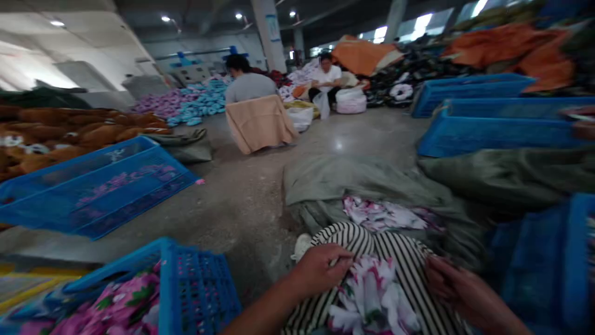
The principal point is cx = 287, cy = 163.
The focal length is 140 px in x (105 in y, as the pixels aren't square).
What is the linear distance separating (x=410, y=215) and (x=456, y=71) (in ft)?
8.757

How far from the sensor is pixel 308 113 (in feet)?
6.074

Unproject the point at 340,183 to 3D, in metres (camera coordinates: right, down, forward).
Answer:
(0.273, 0.140, 0.735)

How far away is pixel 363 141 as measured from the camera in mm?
1482

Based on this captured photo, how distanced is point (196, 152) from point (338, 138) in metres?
1.544

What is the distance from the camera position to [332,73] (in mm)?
2029

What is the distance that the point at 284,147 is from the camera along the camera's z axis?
61.17 inches

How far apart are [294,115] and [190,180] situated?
4.675 ft

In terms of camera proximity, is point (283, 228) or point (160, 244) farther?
point (283, 228)

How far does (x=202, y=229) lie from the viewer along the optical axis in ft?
2.930

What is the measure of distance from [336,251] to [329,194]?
47.8 cm

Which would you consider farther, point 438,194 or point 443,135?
point 443,135

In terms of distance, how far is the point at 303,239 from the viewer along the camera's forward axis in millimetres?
691

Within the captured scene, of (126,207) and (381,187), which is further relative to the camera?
(126,207)

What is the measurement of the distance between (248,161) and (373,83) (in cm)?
259.4

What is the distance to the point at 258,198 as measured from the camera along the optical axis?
1030mm

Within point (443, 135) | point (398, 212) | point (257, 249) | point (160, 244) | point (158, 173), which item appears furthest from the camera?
point (158, 173)

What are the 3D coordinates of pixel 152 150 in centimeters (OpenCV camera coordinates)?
(-96.5, -11.7, 101.6)

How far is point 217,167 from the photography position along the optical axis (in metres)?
1.474

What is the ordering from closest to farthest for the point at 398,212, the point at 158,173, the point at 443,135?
1. the point at 398,212
2. the point at 443,135
3. the point at 158,173

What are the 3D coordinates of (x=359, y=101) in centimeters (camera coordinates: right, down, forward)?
(102.9, -116.3, 201.6)

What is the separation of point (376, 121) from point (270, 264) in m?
2.122

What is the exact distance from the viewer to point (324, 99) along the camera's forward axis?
203.1 cm
